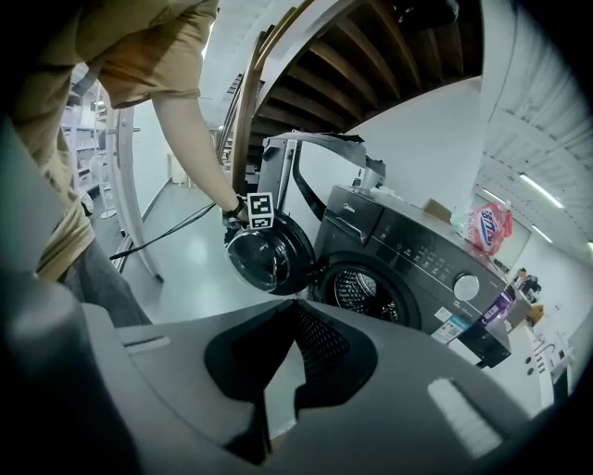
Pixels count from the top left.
What's the depth of the drum at (357, 288) in this frame? Give it in meters. Number only.
=> 0.617
Tell me the distance from the camera to the surface at (194, 274). Give it in meters. Number only.
=> 1.025
Estimate, in the real 3D scene, the distance from the surface at (273, 297) to the surface at (395, 301). Give it in meters. Number only.
=> 0.856
Which one is closer up, the door at (264, 255) or the surface at (413, 228)?
=> surface at (413, 228)
What depth does the camera see the surface at (273, 297) at? Give it in meters. Number only.
=> 0.999
Which one is more distant from the lens: the surface at (273, 129) or the surface at (395, 301)?
=> surface at (273, 129)
